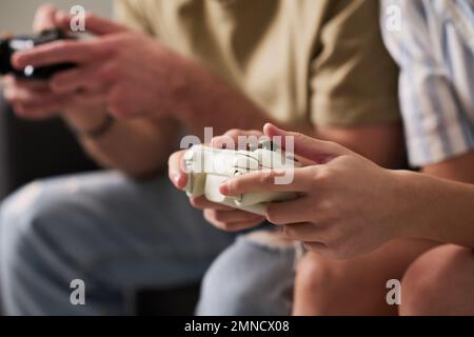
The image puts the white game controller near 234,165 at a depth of 113.0 centimeters.
